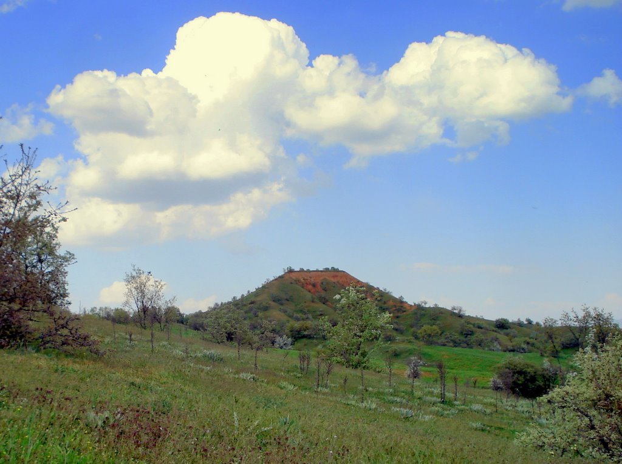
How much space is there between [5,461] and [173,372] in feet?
34.7

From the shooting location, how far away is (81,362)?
45.9ft

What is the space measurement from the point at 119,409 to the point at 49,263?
84.5ft

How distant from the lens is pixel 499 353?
6988cm

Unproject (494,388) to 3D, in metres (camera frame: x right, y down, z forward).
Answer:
(17.32, 14.80, 41.38)

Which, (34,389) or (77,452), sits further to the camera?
(34,389)

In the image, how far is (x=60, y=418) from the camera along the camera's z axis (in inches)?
282

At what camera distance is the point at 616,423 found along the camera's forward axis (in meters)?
11.8

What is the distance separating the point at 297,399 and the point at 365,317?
23.6 m

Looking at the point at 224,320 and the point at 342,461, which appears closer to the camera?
the point at 342,461

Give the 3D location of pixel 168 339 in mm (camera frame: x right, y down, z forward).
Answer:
(-10950, 8288, 33750)

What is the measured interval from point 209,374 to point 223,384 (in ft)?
7.70

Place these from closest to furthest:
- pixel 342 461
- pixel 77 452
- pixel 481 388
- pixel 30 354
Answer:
1. pixel 77 452
2. pixel 342 461
3. pixel 30 354
4. pixel 481 388

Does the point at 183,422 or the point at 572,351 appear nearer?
the point at 183,422

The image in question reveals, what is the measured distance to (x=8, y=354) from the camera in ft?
41.9

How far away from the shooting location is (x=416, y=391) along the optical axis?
2773cm

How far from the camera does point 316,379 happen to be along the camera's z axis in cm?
2462

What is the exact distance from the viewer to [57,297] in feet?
70.4

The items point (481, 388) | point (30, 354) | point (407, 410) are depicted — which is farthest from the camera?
point (481, 388)

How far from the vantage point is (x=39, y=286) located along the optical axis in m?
16.3

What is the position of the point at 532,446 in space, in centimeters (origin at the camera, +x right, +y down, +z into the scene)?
(682, 659, 1352)

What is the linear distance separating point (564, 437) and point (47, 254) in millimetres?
30579

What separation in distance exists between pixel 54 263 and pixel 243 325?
23.7 metres
